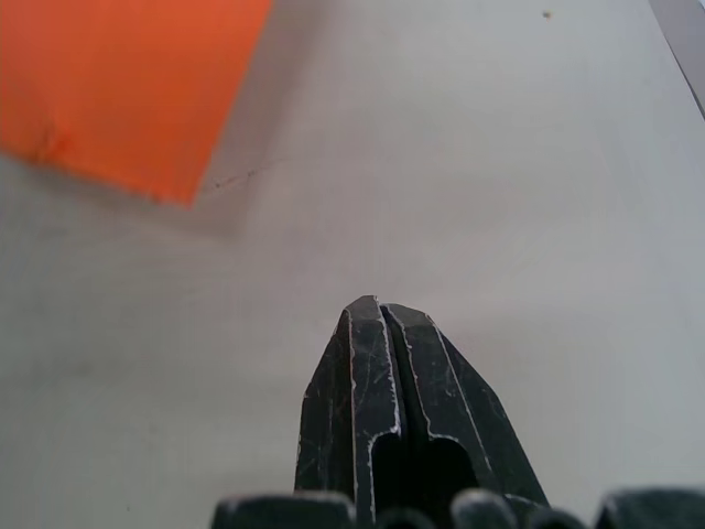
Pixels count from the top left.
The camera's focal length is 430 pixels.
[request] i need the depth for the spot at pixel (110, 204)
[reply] 12.3 centimeters
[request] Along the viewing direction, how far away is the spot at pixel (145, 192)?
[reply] 12.4 centimeters
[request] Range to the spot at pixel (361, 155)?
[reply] 14.5 centimeters
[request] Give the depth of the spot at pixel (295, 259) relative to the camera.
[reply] 13.3 centimeters
